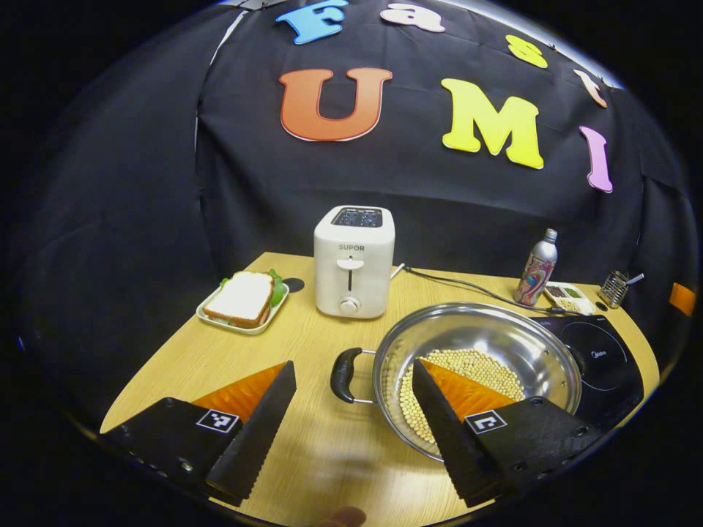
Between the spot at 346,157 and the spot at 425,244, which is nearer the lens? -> the spot at 346,157
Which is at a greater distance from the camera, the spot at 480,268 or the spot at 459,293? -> the spot at 480,268
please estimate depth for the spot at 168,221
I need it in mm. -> 482 mm
